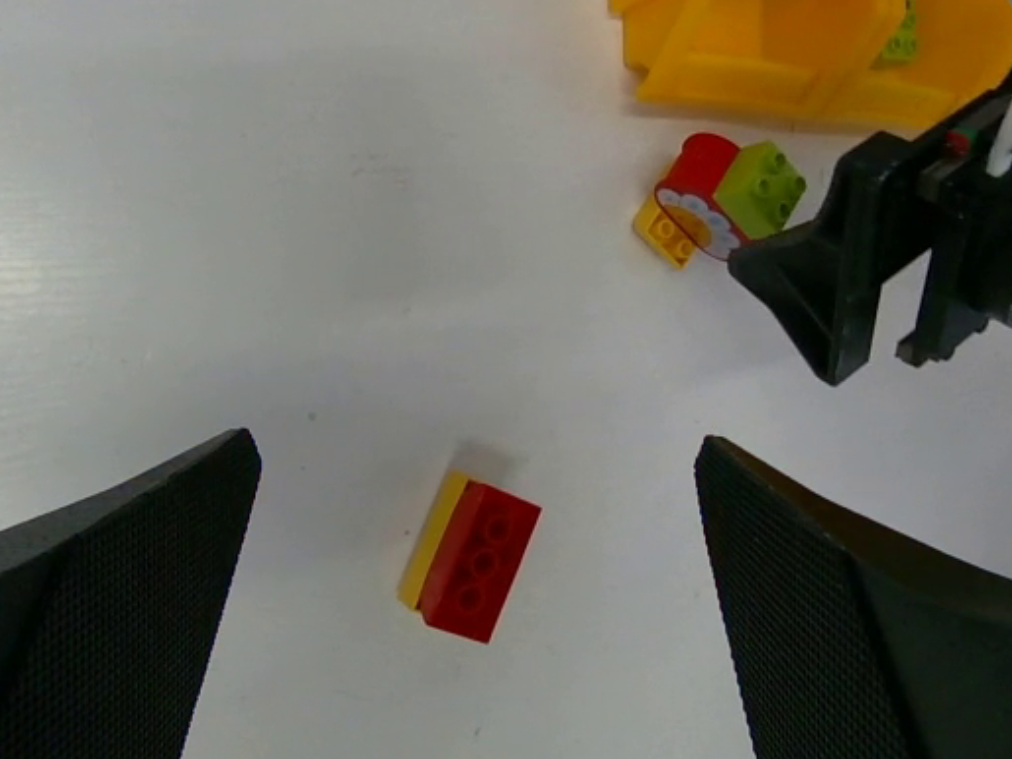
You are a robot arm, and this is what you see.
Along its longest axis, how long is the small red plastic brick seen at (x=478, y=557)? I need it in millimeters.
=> 62 millimeters
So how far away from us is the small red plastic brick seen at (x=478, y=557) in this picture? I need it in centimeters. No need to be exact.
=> 33 centimeters
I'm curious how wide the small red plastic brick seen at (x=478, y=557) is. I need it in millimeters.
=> 36 millimeters
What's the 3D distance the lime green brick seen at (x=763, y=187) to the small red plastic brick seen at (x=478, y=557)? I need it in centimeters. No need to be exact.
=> 21 centimeters
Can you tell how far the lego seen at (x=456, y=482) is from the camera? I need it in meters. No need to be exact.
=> 0.36 meters
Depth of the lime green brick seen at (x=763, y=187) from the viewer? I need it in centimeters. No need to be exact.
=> 36 centimeters
